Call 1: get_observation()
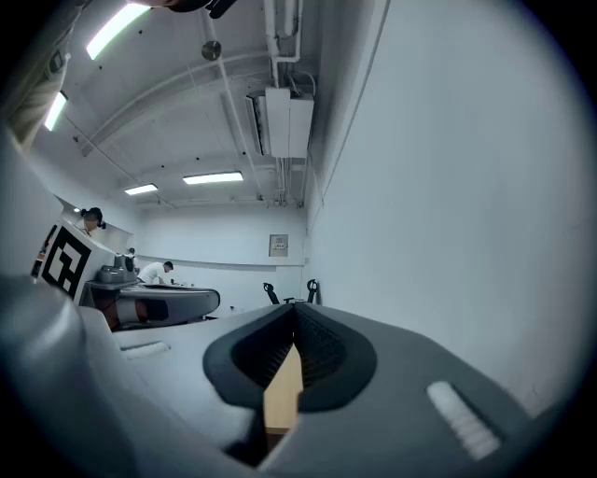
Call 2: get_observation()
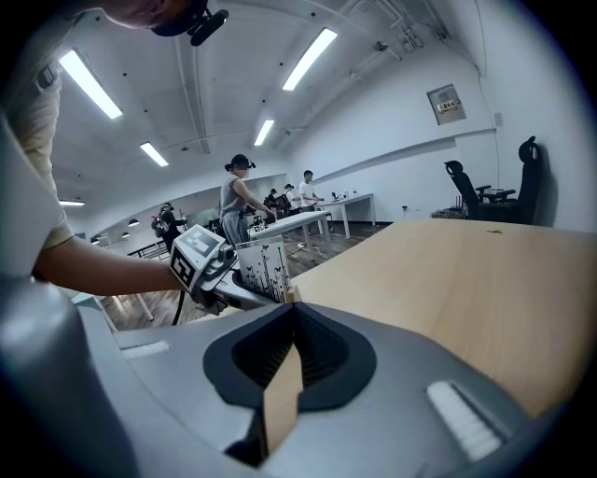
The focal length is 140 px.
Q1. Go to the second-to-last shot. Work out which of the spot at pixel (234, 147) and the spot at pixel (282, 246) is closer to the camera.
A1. the spot at pixel (234, 147)

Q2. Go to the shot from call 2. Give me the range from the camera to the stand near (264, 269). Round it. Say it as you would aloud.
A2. twenty-one centimetres

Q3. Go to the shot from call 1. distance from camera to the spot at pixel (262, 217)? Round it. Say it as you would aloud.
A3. three hundred forty centimetres

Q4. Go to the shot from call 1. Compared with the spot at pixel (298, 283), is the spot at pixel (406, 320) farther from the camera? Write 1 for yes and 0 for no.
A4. 0

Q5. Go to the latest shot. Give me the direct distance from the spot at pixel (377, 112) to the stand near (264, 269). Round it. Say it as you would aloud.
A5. three hundred four centimetres

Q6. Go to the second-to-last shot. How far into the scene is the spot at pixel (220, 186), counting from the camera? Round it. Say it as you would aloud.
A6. three hundred one centimetres

